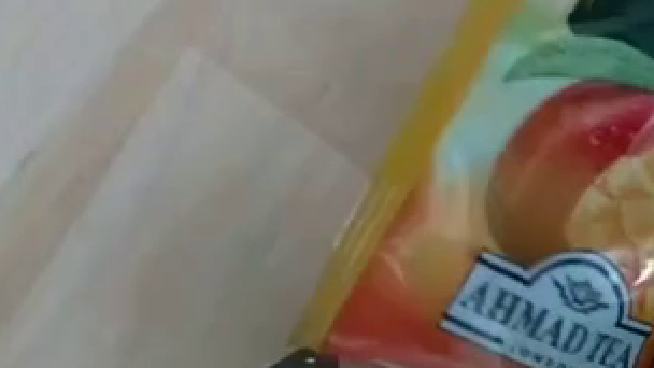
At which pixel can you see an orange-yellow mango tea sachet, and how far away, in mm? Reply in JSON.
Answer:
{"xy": [635, 164], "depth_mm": 77}

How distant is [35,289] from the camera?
0.099 meters

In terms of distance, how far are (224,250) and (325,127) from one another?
0.070 ft

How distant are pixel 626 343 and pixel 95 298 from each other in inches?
2.77

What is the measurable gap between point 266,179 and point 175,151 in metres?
0.012

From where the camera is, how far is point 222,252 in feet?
0.312

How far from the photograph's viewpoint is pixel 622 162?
77mm

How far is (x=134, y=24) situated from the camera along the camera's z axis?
91mm

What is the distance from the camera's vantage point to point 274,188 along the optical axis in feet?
0.303

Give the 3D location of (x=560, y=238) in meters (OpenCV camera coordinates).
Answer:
(0.027, 0.006, 0.079)

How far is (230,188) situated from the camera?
0.093 m

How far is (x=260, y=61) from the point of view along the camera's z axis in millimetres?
90

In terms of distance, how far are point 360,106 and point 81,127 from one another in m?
0.036

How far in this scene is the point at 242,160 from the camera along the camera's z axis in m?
0.092

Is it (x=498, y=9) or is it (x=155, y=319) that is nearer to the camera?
(x=498, y=9)

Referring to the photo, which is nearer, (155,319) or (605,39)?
(605,39)

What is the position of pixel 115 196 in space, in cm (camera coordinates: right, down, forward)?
(-2.7, 0.2, 9.6)
